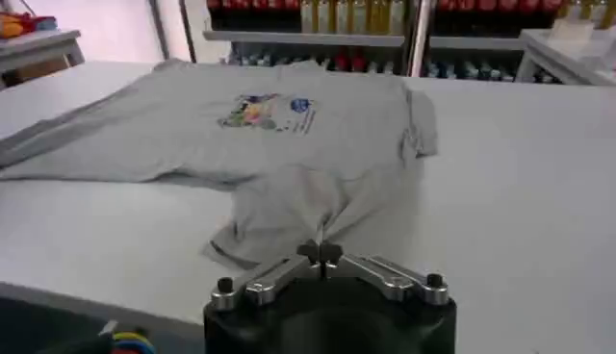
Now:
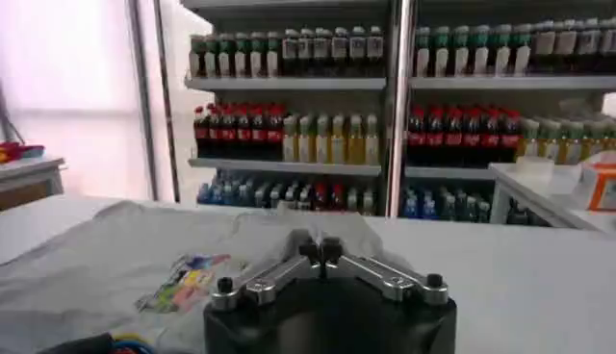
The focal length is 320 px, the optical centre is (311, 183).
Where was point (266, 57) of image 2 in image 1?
out of view
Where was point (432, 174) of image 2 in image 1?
[458, 44]
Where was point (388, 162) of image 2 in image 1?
[412, 31]
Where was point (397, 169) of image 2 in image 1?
[422, 39]
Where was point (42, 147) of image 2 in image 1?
[54, 19]
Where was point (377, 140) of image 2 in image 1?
[403, 6]
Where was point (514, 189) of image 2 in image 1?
[544, 57]
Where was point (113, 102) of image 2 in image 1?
out of view
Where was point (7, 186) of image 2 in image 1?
[34, 59]
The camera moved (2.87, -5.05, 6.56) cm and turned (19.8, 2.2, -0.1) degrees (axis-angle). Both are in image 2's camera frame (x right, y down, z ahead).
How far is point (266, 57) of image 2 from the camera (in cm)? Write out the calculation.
Same point in image 1: out of view, so can't triangulate
Estimated depth: about 138.6 cm
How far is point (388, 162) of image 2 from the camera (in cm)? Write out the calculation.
Same point in image 1: (412, 31)
Lens distortion: small
Without the rotation = (412, 31) rotated by (-19.8, -2.2, 0.1) degrees = (390, 153)
Shift in y = 153 - 162 = -9 px, too small to triangulate
Estimated depth: about 123.9 cm
